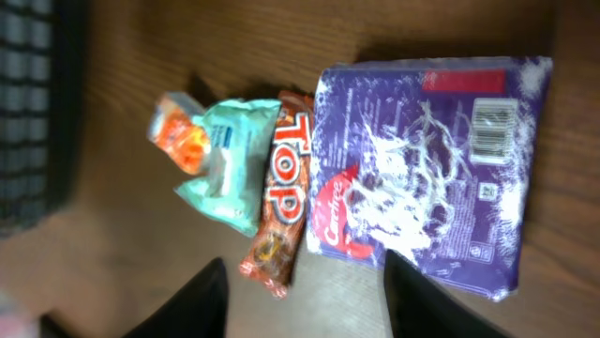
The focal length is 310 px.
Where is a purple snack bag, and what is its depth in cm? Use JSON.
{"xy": [426, 122], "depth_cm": 16.4}
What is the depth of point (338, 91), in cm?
18.6
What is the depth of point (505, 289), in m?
0.160
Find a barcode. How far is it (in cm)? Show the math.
Position in the image: (492, 120)
Endpoints: (492, 163), (495, 98)
Size in pixels = √((495 − 492)² + (163 − 98)²) = 65 px
Physical size ≈ 3.2 cm
Distance = focal length × physical size / size in pixels = 310 × 3.2 / 65 = 15.3 cm
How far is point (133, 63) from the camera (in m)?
0.345
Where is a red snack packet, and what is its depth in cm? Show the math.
Position in the image: (265, 266)
Endpoints: (263, 282), (306, 96)
Size in pixels = √((306 − 263)² + (282 − 96)²) = 191 px
Physical size ≈ 16.5 cm
Distance = focal length × physical size / size in pixels = 310 × 16.5 / 191 = 26.8 cm
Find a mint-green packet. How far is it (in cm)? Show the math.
Position in the image: (223, 193)
Endpoints: (215, 219), (236, 99)
Size in pixels = √((236 − 215)² + (219 − 99)²) = 122 px
Physical size ≈ 10.6 cm
Distance = focal length × physical size / size in pixels = 310 × 10.6 / 122 = 26.9 cm
